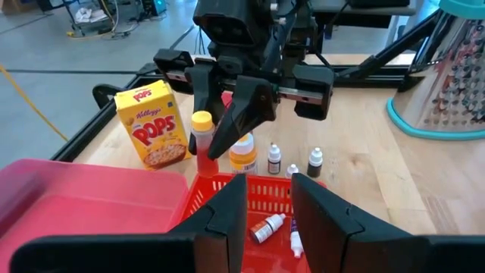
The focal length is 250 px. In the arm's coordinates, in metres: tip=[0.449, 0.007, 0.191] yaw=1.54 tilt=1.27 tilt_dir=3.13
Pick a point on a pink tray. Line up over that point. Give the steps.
Pink tray: at (82, 192)
Going straight down, the gripper lands: below the picture
Offset right in the picture ≈ -0.250 m
Offset up in the picture ≈ 0.149 m
Picture right, in the arm's axes = (cos(yaw), sin(yaw)) = (cos(1.54), sin(1.54)) = (0.031, 1.000)
Picture up, in the arm's axes = (-sin(yaw), cos(yaw)) = (-1.000, 0.031)
Move = offset right · picture right + offset up · picture up = -0.250 · (0.031, 1.000) + 0.149 · (-1.000, 0.031) = (-0.157, -0.245) m
Target = tip + move = (0.449, 0.007) + (-0.157, -0.245) = (0.292, -0.238) m
Distance to move = √((-0.157)² + (-0.245)²) = 0.291 m
Lined up before the move (within 0.02 m)? 0.291 ≥ 0.02, so no
